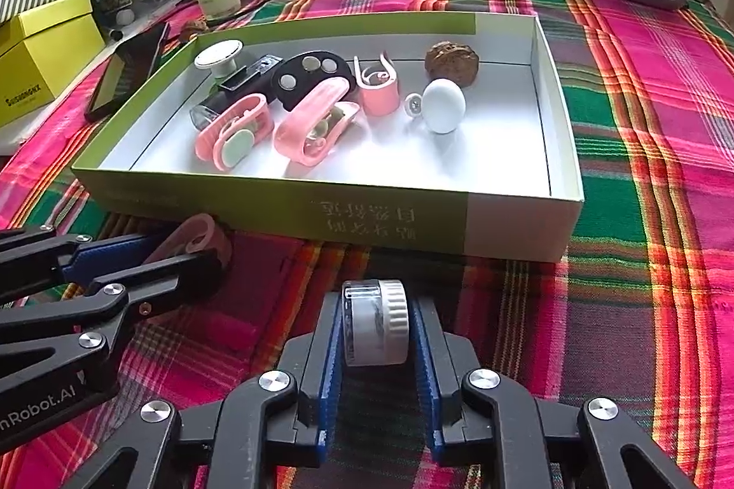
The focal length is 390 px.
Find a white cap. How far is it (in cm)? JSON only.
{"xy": [376, 322], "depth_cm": 10.7}
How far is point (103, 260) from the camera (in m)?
0.13
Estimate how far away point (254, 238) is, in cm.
16.6
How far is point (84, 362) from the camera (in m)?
0.07
